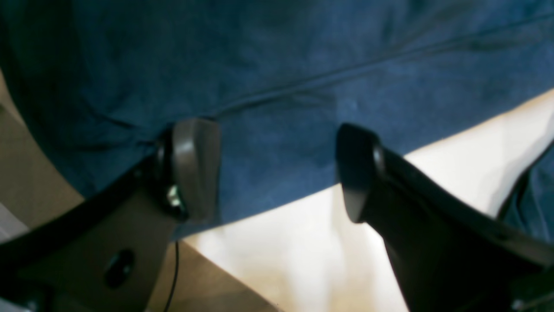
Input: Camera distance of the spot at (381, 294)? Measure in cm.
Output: Approximately 16.0 centimetres
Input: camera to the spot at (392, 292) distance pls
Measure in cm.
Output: Approximately 16.0 centimetres
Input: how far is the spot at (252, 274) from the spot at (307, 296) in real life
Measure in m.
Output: Approximately 0.041 metres
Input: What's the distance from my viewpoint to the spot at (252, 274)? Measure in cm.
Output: Approximately 15.2 centimetres
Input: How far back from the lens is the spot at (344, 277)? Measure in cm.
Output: Approximately 15.4 centimetres
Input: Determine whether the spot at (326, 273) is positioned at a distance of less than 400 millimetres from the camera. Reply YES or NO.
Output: YES
